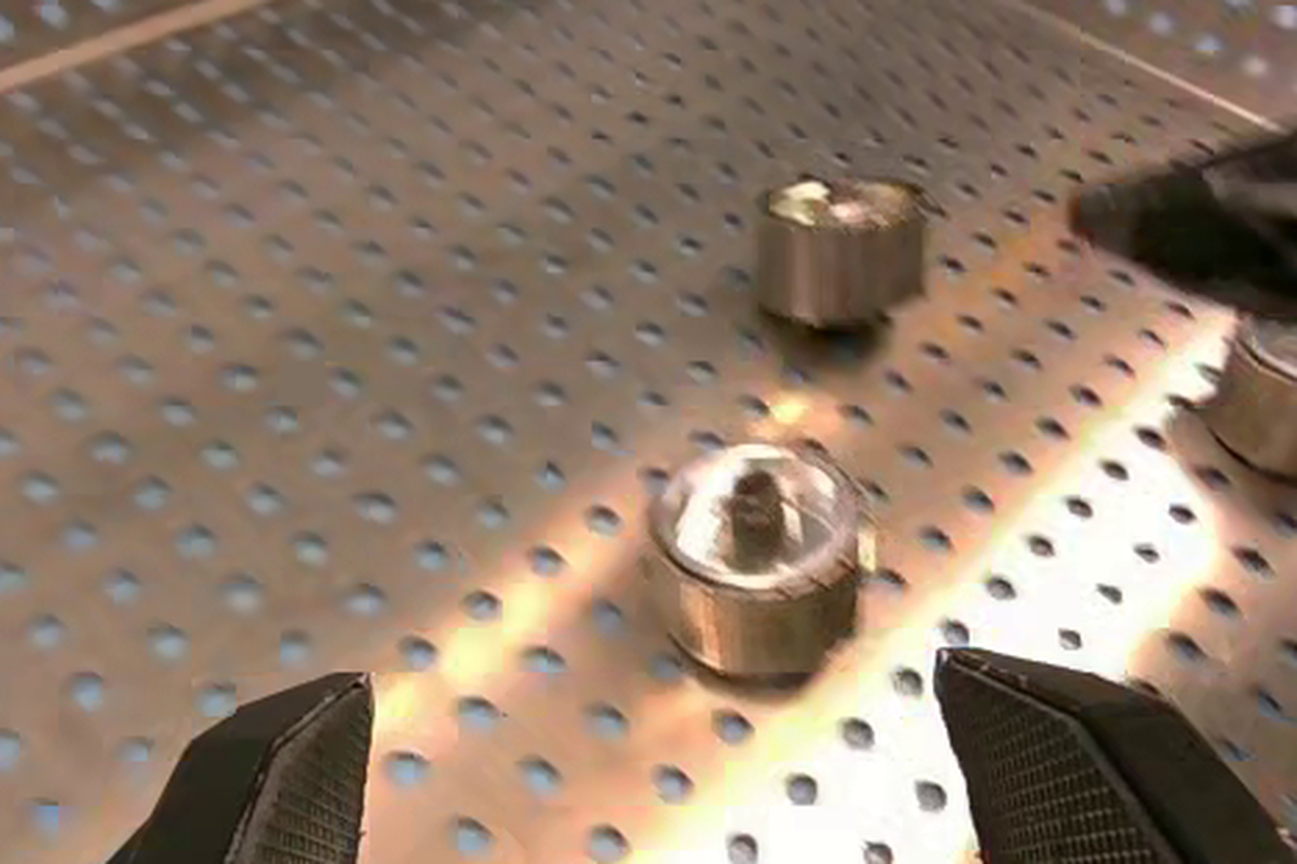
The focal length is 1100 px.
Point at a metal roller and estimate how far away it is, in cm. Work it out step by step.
Position in the image: (840, 245)
Edge pixels: (759, 252), (923, 252)
Span in pixels = 923 - 759 = 164 px
Actual span ≈ 4.3 cm
Depth = focal length × actual span / span in pixels = 1100 × 4.3 / 164 = 28.8 cm
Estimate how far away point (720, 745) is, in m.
0.23
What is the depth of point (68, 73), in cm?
35.4
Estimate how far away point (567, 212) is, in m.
0.33
